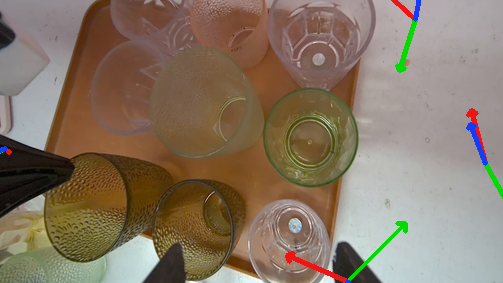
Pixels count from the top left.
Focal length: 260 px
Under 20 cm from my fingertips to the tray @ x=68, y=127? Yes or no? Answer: No
